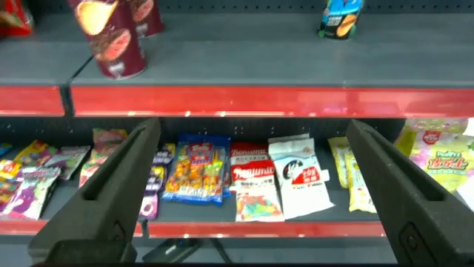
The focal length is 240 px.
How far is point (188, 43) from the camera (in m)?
0.433
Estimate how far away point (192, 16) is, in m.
0.537
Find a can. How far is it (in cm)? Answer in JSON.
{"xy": [104, 18], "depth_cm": 29.0}
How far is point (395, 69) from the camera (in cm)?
35.8
